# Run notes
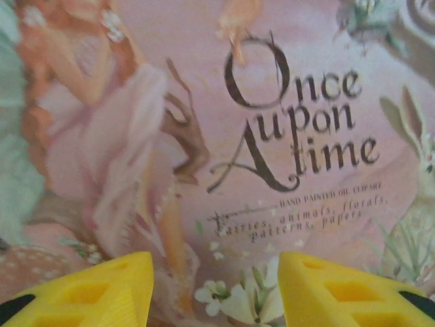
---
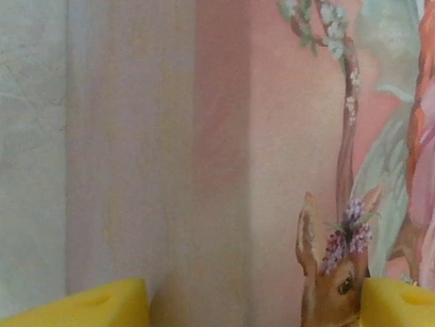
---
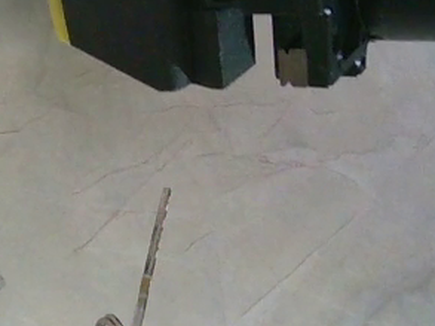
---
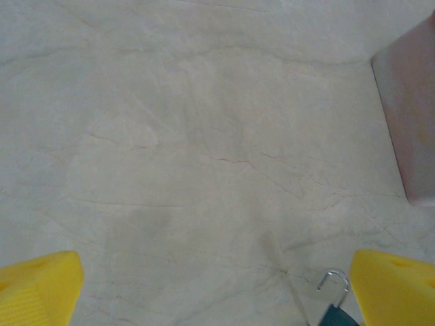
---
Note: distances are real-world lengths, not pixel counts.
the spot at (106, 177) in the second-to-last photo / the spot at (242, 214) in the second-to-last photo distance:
3 inches
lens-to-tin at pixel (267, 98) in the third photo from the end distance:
3 inches
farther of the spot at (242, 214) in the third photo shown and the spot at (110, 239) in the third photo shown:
the spot at (242, 214) in the third photo shown
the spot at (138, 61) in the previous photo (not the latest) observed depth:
6 inches
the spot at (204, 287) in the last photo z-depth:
9 inches
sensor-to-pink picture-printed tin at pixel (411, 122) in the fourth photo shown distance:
10 inches
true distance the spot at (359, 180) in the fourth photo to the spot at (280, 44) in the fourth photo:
6 inches
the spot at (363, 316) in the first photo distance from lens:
2 inches
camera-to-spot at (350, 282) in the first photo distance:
3 inches
